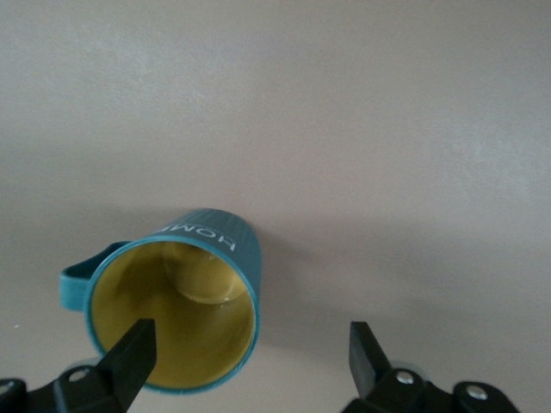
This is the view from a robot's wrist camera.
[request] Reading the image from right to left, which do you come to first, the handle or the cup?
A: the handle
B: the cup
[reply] B
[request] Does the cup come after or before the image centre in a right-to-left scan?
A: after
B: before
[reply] A
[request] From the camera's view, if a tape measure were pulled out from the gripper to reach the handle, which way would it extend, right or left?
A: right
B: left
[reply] B
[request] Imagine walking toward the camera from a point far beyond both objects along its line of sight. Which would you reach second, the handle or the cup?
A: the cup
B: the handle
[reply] B
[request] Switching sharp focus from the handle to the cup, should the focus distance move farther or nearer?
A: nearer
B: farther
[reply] B
